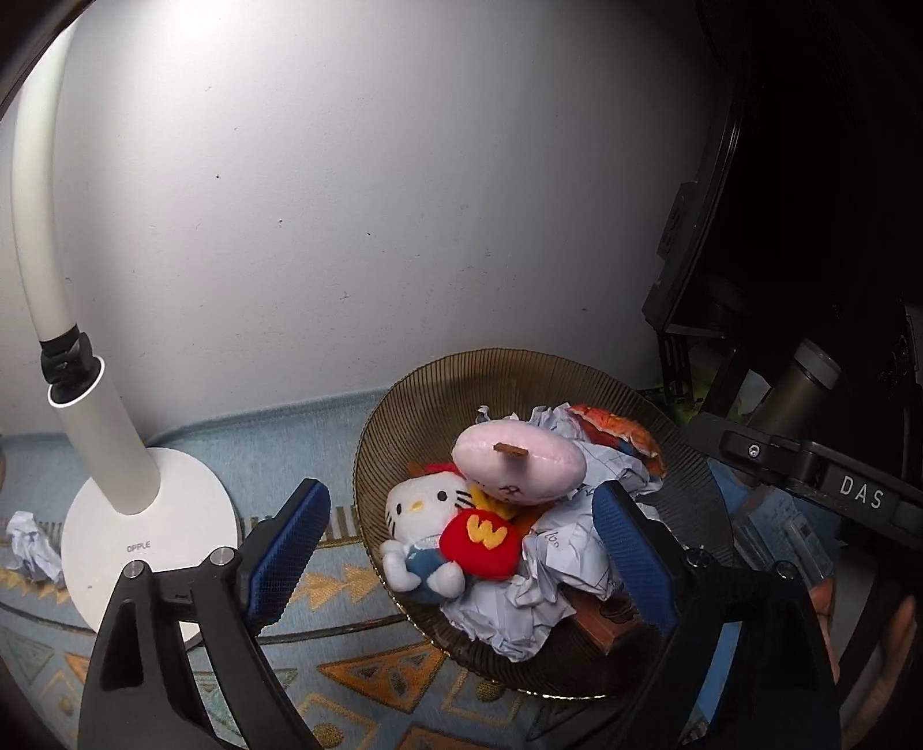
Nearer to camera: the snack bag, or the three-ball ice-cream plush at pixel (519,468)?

Going with the three-ball ice-cream plush.

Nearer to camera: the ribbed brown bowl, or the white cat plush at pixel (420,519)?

Going with the white cat plush.

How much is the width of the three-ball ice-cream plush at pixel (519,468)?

Somewhere near 34 mm.

